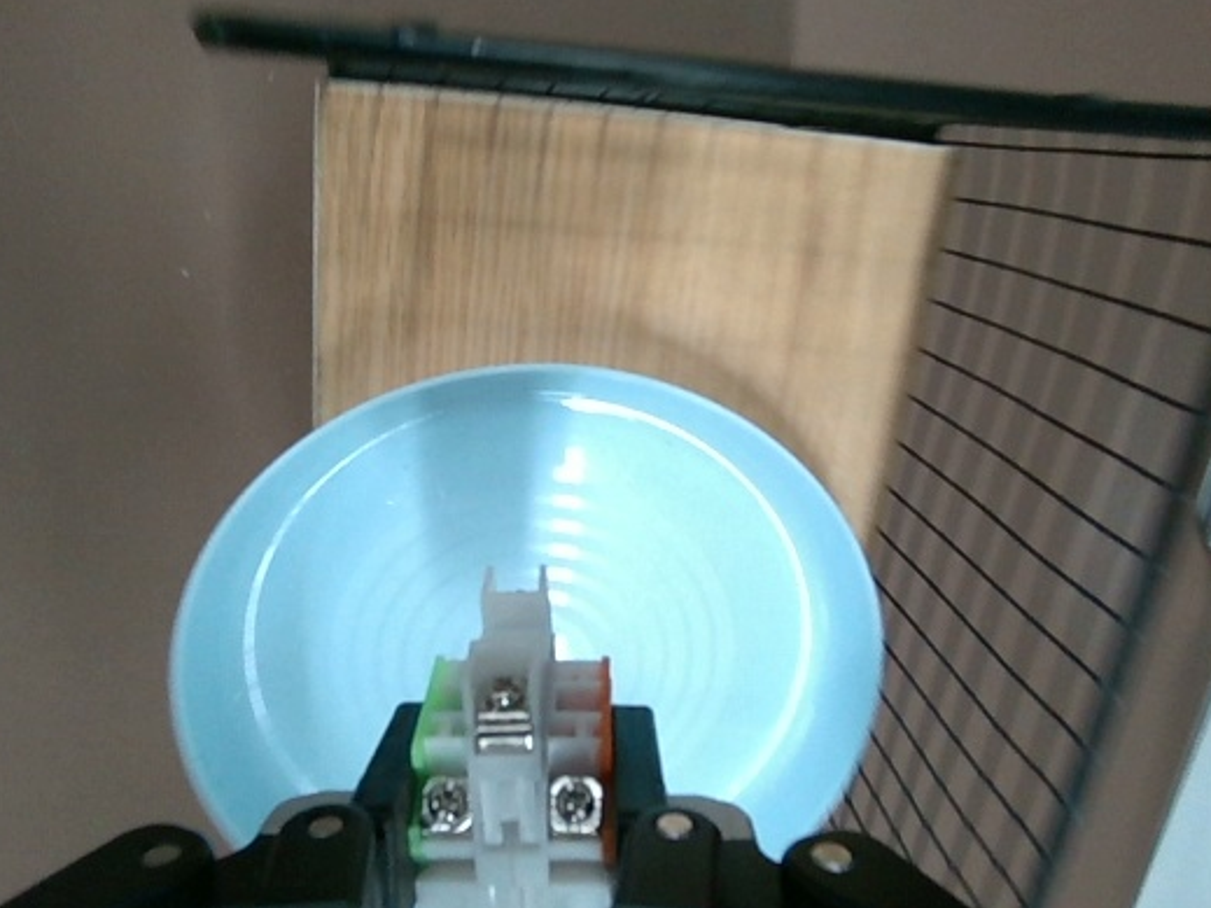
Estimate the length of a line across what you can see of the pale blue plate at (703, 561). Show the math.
Real size ≈ 17.8 cm
Edges: (182, 599), (877, 614)
Size in pixels = √((877 − 182)² + (614 − 599)²) = 695 px
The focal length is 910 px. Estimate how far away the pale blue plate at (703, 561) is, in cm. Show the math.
Depth = focal length × real size / size in pixels = 910 × 17.8 / 695 = 23.3 cm
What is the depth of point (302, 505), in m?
0.227
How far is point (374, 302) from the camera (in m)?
0.223
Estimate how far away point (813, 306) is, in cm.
23.2
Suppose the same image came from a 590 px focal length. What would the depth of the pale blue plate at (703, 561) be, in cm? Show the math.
Depth = focal length × real size / size in pixels = 590 × 17.8 / 695 = 15.1 cm
